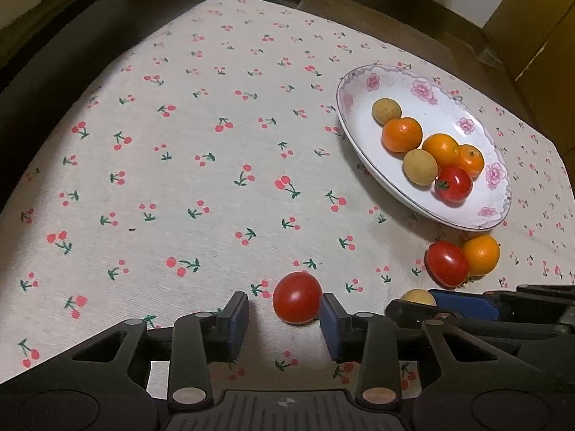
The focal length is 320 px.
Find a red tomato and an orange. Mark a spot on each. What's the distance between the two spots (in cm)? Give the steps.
Red tomato: pixel (297, 298), depth ≈ 16.6 cm
Orange: pixel (481, 254), depth ≈ 21.3 cm
Offset across the image ≈ 14.6 cm
Depth offset = 21.3 − 16.6 = 4.7 cm
Straight-line distance = √(offset across the image² + depth offset²) = √(14.6² + 4.7²) = 15.3 cm
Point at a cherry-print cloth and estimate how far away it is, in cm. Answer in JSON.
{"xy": [184, 177], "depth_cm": 20.7}
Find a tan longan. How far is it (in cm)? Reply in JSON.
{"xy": [417, 296], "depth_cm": 18.7}
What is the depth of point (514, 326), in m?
0.106
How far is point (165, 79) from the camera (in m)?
0.242
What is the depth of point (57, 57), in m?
0.188
